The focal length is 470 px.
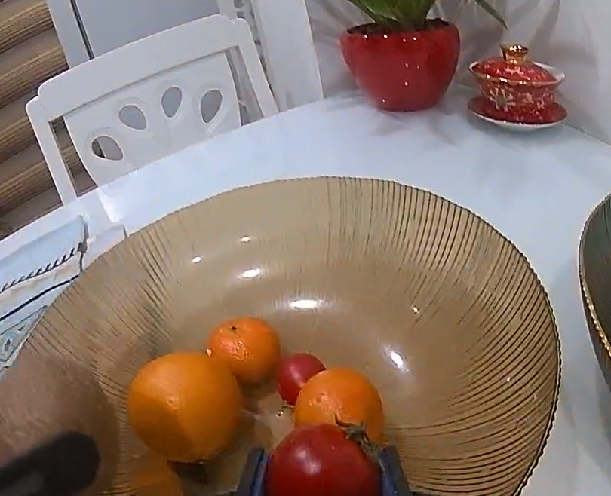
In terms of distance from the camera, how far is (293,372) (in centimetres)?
23.6

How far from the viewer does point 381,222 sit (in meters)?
0.285

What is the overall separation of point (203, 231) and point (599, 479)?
0.912 ft

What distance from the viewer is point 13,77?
1440mm

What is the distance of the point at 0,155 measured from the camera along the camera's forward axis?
154.0 cm

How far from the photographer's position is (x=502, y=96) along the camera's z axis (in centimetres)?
46.9

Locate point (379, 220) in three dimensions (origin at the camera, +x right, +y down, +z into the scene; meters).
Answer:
(0.045, -0.018, 0.286)

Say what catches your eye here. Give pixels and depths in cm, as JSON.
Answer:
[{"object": "amber bowl", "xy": [441, 272], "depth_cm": 25.4}, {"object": "tomato", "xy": [324, 479], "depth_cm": 9.7}]

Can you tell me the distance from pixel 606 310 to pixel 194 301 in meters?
0.249

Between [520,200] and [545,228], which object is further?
[520,200]

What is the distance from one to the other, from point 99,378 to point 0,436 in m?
0.136

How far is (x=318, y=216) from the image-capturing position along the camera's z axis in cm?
30.4

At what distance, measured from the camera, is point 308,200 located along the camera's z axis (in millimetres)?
306

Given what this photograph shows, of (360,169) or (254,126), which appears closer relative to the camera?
(360,169)

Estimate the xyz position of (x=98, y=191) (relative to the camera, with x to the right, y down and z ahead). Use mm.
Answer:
(-282, -88, 596)

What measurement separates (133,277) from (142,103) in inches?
19.12

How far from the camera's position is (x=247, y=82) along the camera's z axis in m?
0.727

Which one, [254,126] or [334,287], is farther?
[254,126]
